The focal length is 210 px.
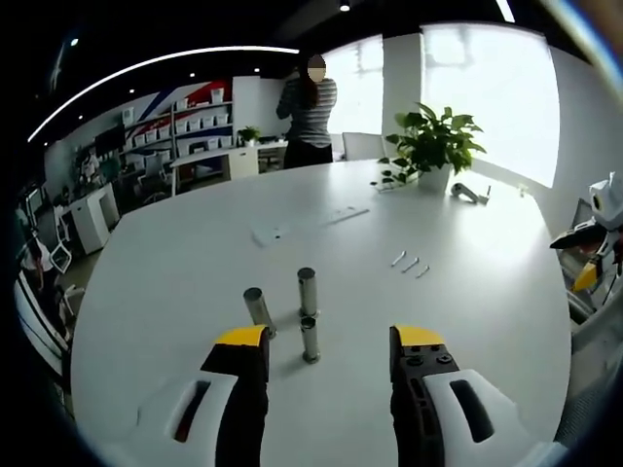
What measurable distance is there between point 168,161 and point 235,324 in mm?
5256

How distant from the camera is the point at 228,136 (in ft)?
13.67

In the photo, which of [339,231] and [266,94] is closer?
[339,231]

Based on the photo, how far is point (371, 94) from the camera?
8.588ft

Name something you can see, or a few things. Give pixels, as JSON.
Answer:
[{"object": "person", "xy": [309, 107]}]

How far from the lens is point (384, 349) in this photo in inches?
7.65

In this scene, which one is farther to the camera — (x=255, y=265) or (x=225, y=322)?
(x=255, y=265)

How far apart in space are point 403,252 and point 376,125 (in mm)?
3077

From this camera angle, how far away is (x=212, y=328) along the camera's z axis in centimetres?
20.7

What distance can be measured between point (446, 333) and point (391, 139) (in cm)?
72.9

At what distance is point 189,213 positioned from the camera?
1.688ft

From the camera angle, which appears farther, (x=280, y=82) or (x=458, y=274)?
(x=280, y=82)

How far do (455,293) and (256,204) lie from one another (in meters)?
0.53

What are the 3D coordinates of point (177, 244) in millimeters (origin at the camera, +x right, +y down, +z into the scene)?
(-324, 16, 366)

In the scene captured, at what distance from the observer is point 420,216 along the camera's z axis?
508mm

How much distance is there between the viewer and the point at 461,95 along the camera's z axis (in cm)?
154.0

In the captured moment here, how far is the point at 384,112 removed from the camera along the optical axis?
2.41 metres

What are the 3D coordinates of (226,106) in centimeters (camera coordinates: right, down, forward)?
(-242.1, -320.7, 384.0)
